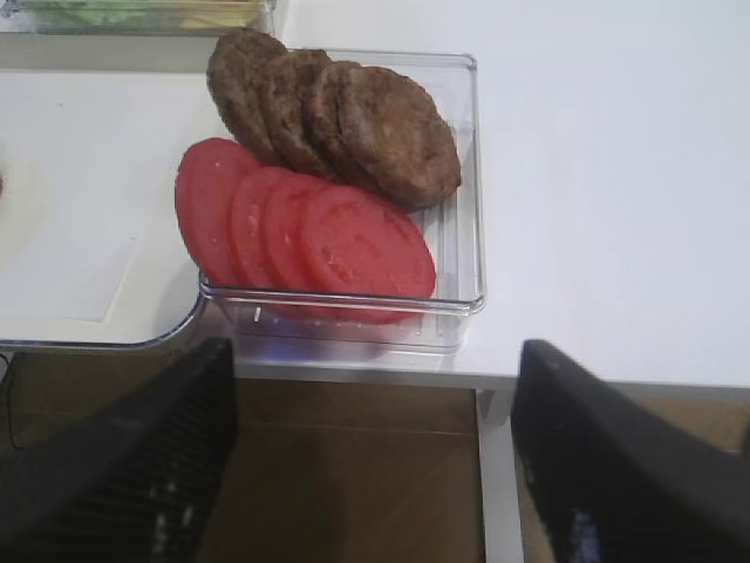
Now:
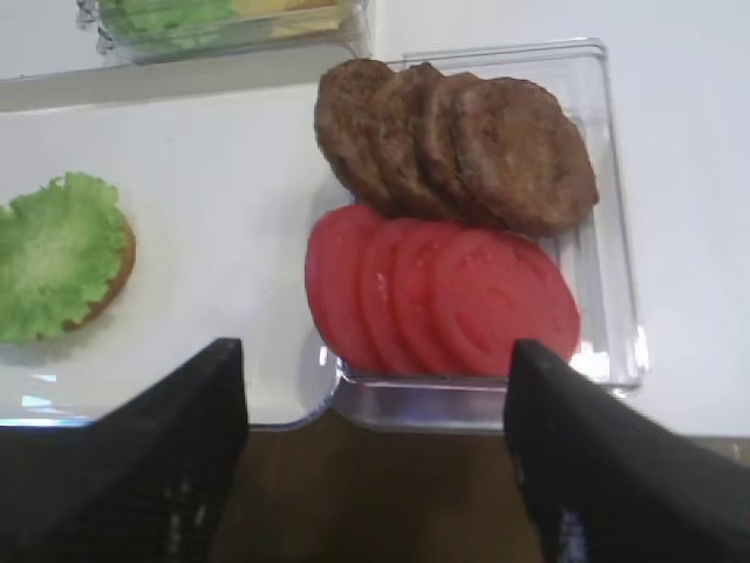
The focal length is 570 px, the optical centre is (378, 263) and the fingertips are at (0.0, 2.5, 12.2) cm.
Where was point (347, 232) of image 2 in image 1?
[226, 161]
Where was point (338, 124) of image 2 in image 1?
[230, 72]
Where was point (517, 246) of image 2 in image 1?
[387, 209]
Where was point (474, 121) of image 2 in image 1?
[357, 90]
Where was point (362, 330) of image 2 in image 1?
[228, 248]
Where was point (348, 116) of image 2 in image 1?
[241, 70]
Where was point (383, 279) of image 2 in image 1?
[256, 210]
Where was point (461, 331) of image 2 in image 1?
[325, 262]
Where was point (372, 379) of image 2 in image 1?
[231, 293]
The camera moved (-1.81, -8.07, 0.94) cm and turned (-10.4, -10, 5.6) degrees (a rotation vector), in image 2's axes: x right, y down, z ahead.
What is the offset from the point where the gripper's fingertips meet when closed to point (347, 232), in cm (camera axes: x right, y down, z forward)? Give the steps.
Same point in image 1: (226, 161)
Lens distortion: small
With the camera's turn undone = (226, 161) rotated by (10.4, 10, -5.6) degrees = (310, 66)
Parallax in y = 66 - 232 = -166 px
Pixels from centre = 66 - 263 = -197 px
Depth = (focal length × move down - pixels from centre × move ahead) / parallax = (570 × (-8.07) - (-197) × 0.94) / (-166) = (-4599.9 - (-185.18)) / (-166) = -4414.72 / (-166) = 26.6 cm
Right of the camera = (x - centre x) × depth / focal length = (347 - 378) × 26.6 / 570 = -1.4 cm
Down from the camera = (y - centre y) × depth / focal length = (232 - 263) × 26.6 / 570 = -1.4 cm
Offset = (right, down, depth) - fingertips = (-1.4, -1.4, 26.6) - (0.0, 2.5, 12.2) = (-1.4, -3.9, 14.4) cm
Between the fingers? no
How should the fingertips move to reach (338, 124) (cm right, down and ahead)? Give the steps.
Same point in image 1: (230, 72)
Lens distortion: small
With the camera's turn undone = (230, 72) rotated by (10.4, 10, -5.6) degrees = (302, -31)
Parallax in y = -31 - 124 = -155 px
Pixels from centre = -31 - 263 = -294 px
Depth = (focal length × move down - pixels from centre × move ahead) / parallax = (570 × (-8.07) - (-294) × 0.94) / (-155) = (-4599.9 - (-276.36)) / (-155) = -4323.54 / (-155) = 27.9 cm
Right of the camera = (x - centre x) × depth / focal length = (338 - 378) × 27.9 / 570 = -2.0 cm
Down from the camera = (y - centre y) × depth / focal length = (124 - 263) × 27.9 / 570 = -6.8 cm
Offset = (right, down, depth) - fingertips = (-2.0, -6.8, 27.9) - (0.0, 2.5, 12.2) = (-2.0, -9.3, 15.7) cm
Between the fingers? no
